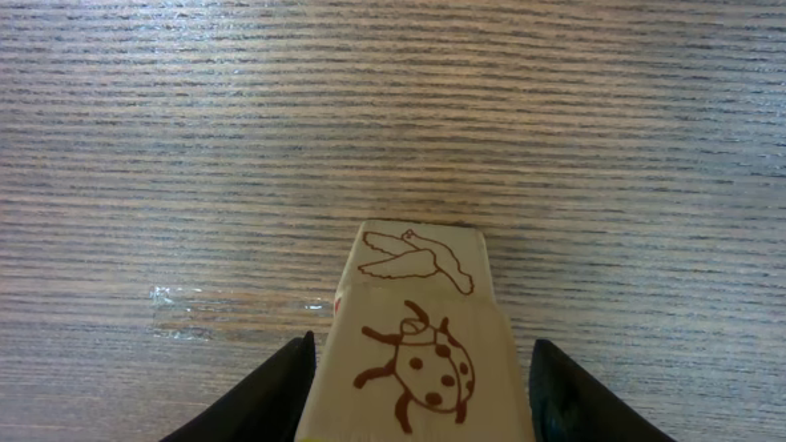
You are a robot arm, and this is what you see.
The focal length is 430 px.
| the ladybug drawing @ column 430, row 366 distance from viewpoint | 2.4 inches |
